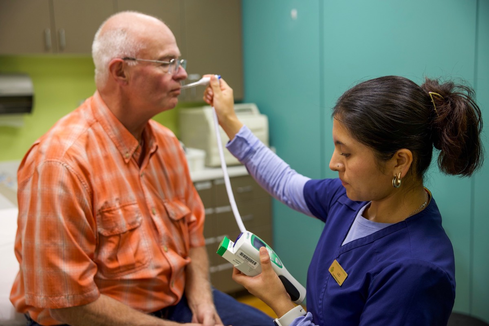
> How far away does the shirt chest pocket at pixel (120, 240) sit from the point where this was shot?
Looks like 145.0 cm.
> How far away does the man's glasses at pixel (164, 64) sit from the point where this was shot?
Looks like 152.5 cm.
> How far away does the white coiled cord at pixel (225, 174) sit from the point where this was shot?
Looks like 148.8 cm.
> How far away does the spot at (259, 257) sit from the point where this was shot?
Looks like 127.1 cm.
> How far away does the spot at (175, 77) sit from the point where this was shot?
Looks like 154.8 cm.
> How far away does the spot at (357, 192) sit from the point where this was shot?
Looks like 122.4 cm.
